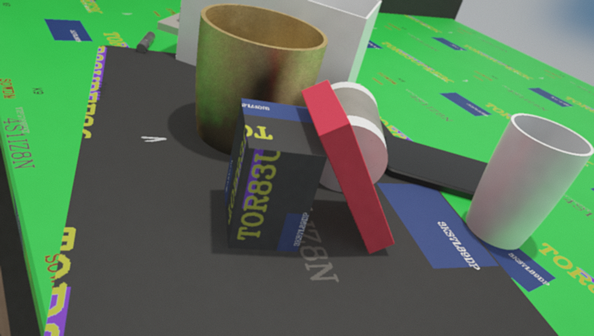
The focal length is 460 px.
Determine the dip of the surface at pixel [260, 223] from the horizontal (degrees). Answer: 90 degrees
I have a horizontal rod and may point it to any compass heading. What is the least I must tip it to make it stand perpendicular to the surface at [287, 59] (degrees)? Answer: 0 degrees
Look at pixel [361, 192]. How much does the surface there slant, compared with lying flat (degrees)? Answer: 90 degrees
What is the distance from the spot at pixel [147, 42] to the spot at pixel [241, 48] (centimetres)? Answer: 23 centimeters
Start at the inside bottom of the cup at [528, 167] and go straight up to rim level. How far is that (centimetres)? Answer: 9 centimeters
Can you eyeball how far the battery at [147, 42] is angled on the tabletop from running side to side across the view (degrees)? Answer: 88 degrees
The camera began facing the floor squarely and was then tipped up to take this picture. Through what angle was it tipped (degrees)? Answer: 58 degrees
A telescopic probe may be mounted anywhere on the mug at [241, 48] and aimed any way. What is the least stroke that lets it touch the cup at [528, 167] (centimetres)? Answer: 14 centimeters
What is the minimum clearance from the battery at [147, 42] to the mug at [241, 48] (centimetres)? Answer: 13 centimeters
